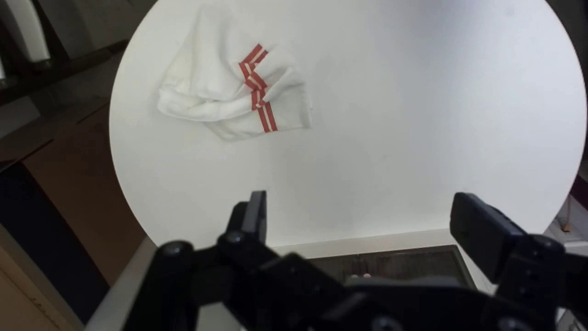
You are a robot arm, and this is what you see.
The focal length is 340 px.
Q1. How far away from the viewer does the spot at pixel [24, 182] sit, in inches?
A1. 39.7

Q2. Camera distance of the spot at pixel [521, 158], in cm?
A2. 63.1

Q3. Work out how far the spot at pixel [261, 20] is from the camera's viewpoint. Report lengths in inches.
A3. 21.2

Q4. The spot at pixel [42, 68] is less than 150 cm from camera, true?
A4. Yes

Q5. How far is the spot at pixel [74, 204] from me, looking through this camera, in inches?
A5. 46.3

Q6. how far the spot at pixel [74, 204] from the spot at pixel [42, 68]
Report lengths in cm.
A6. 47.1

